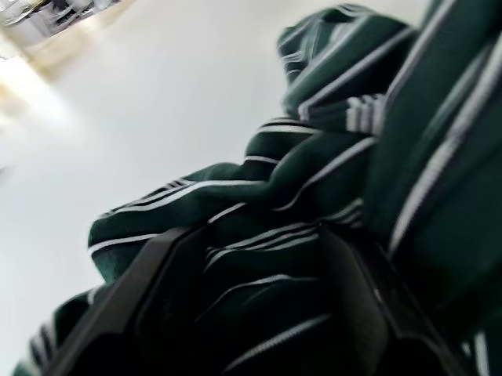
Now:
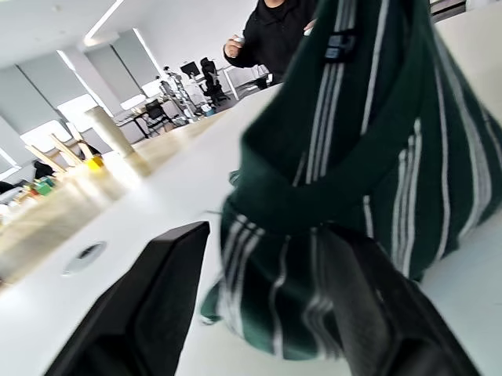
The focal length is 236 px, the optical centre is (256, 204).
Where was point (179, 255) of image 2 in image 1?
on the gripper
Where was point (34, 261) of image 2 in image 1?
out of view
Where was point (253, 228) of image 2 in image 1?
moved
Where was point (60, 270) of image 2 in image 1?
out of view
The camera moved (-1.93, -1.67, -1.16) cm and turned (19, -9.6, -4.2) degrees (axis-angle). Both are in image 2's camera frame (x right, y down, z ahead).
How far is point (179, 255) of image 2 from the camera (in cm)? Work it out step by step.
Same point in image 1: it moves with the camera, so can't triangulate
Depth by eye ≈ 7.3 cm
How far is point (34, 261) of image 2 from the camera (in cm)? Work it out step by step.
Same point in image 1: out of view, so can't triangulate
Depth by eye ≈ 38.6 cm
